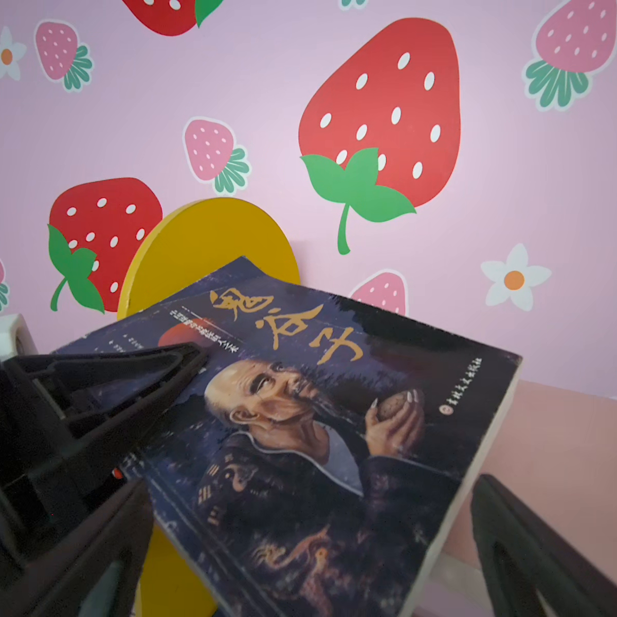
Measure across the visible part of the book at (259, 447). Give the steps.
True size ≈ 15.5 cm
Opposite edges: (209, 589), (315, 290)
Size in pixels = √((315 − 209)² + (589 − 290)²) = 317 px
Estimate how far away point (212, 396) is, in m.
0.167
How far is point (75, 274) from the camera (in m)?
0.485
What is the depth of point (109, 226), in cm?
46.4
